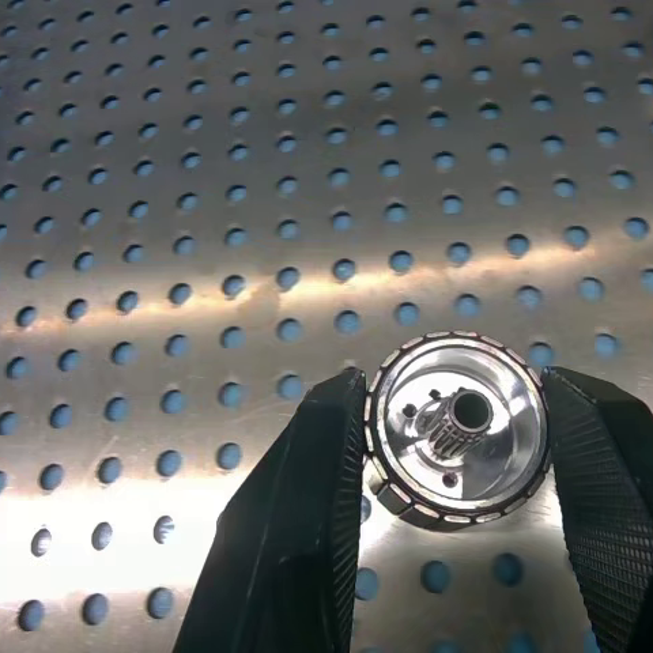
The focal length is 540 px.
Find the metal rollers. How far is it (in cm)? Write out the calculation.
Position in the image: (456, 433)
Endpoints: (442, 332), (470, 524)
Apparent span = √((470 - 442)² + (524 - 332)²) = 194 px
Real span ≈ 3.8 cm
Distance from the camera = focal length · real span / apparent span = 540 · 3.8 / 194 = 10.6 cm
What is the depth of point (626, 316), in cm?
15.0
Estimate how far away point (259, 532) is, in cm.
6.2
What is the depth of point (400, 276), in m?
0.162
